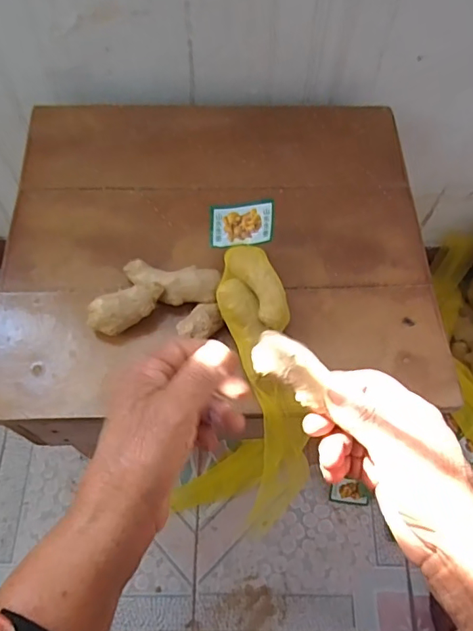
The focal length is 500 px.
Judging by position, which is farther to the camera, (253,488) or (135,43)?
(253,488)

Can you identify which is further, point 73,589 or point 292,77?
point 292,77

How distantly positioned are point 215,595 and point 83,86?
2.213 ft

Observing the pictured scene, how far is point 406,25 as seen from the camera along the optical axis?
0.511 m

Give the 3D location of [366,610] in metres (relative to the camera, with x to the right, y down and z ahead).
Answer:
(0.177, 0.403, 0.683)

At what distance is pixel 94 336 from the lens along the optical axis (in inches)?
16.91

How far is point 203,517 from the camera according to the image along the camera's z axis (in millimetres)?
732

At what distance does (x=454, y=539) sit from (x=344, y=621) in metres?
0.520

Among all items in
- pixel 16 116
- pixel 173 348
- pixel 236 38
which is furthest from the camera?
pixel 16 116

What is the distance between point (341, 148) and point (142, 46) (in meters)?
0.236

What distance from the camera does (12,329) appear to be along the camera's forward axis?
0.422m

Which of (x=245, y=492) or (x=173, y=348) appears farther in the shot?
(x=245, y=492)

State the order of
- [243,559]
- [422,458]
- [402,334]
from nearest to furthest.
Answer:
1. [422,458]
2. [402,334]
3. [243,559]

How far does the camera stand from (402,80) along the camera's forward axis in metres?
0.561

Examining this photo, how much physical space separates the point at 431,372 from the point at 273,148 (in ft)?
0.924

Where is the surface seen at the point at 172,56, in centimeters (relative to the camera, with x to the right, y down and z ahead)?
(-6.9, -27.8, 53.7)

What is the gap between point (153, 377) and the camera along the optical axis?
0.936 feet

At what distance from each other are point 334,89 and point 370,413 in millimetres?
423

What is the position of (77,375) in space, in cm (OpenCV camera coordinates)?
(-13.2, 5.0, 41.6)

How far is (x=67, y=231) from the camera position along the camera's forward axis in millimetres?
476

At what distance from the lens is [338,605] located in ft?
2.253

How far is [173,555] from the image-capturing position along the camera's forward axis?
2.342 feet

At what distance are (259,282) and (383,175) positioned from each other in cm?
20.6
